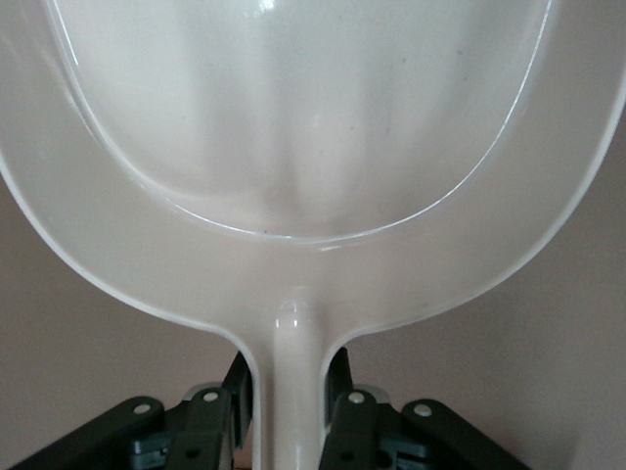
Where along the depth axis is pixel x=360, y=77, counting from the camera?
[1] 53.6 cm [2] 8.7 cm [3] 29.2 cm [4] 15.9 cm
4
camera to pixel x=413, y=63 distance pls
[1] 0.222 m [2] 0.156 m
2
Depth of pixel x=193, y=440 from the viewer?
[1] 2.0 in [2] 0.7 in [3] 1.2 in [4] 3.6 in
4
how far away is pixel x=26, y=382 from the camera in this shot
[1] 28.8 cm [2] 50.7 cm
1
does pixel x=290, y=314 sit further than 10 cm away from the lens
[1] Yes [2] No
1
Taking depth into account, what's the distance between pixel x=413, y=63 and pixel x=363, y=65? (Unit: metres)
0.021 m
